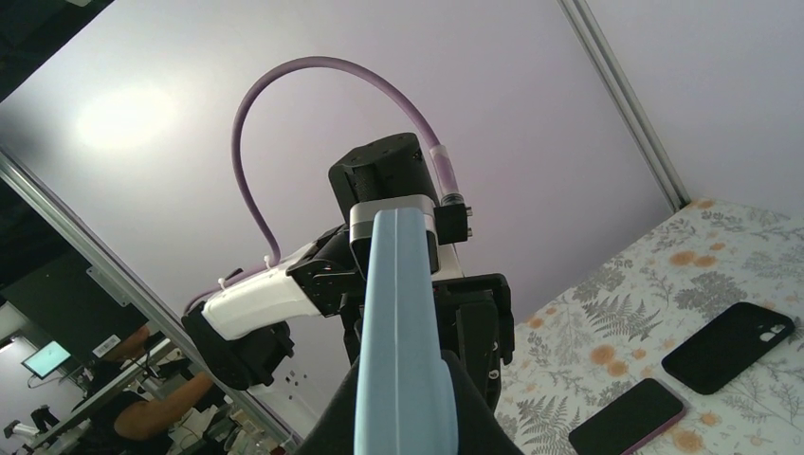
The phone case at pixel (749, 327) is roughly 74 mm across.
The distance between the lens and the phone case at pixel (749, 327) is 539 mm.
